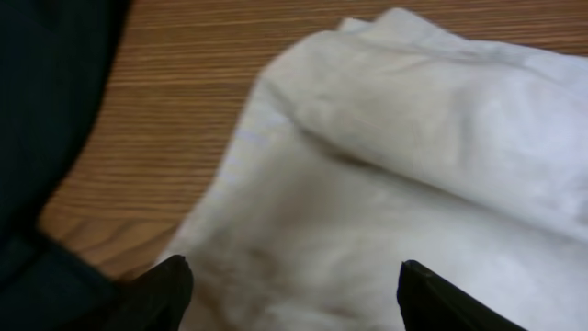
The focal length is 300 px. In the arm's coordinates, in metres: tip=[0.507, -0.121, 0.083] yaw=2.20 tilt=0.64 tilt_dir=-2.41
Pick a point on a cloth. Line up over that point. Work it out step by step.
Cloth: pixel (58, 33)
Spot straight below the gripper: (303, 248)
Error right in the picture: about -0.167 m
Error up in the picture: about 0.138 m
Picture right, in the arm's axes = (cos(yaw), sin(yaw)) = (cos(2.20), sin(2.20)) = (-0.589, 0.808)
Picture up, in the arm's axes = (-sin(yaw), cos(yaw)) = (-0.808, -0.589)
Move = error right * picture right + error up * picture up = -0.167 * (-0.589, 0.808) + 0.138 * (-0.808, -0.589) = (-0.013, -0.216) m
Target = tip + move = (0.507, -0.121) + (-0.013, -0.216) = (0.494, -0.337) m
Length of the move = sqrt((-0.013)^2 + (-0.216)^2) = 0.216 m
Lined up before moving (within 0.02 m)? 0.216 >= 0.02, so no
